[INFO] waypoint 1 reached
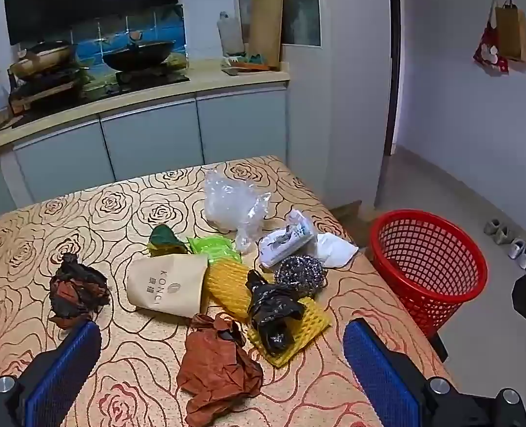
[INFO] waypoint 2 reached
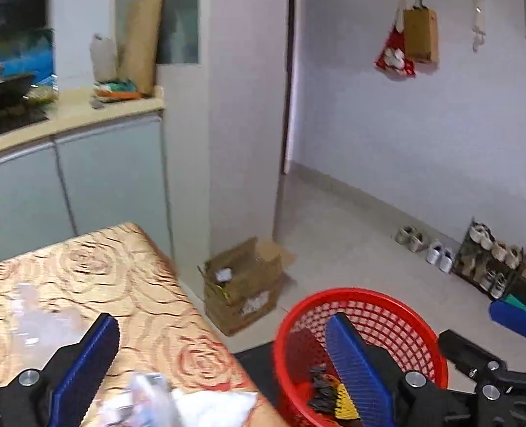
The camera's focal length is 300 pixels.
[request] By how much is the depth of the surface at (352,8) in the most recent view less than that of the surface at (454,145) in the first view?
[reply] 244 millimetres.
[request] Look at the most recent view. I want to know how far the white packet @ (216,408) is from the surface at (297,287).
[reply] 1163 millimetres.
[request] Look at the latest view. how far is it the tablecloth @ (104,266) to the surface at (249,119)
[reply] 685 millimetres.
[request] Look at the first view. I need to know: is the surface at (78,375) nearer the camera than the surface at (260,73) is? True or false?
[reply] True.
